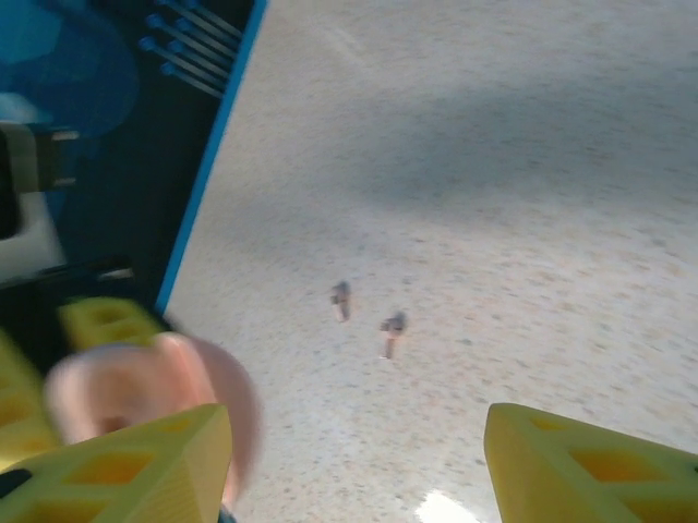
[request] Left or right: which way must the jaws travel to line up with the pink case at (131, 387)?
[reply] Should be left.
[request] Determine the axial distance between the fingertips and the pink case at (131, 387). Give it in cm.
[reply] I'd say 1.0 cm.
